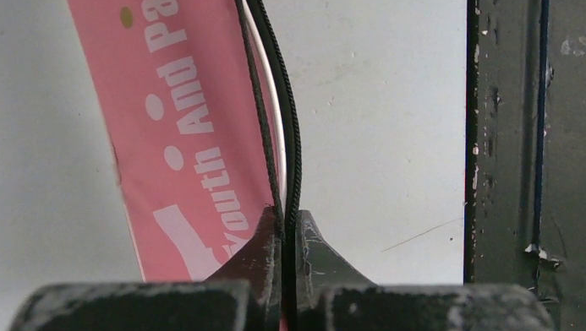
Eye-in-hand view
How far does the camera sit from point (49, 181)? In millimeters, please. That's 262 mm.
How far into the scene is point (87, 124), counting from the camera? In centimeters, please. The depth is 26 cm.
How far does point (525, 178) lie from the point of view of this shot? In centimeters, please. I'd say 30 cm.
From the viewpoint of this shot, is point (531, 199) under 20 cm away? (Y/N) N
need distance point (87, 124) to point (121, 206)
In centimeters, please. That's roughly 6 cm.
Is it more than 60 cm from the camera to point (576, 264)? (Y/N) N
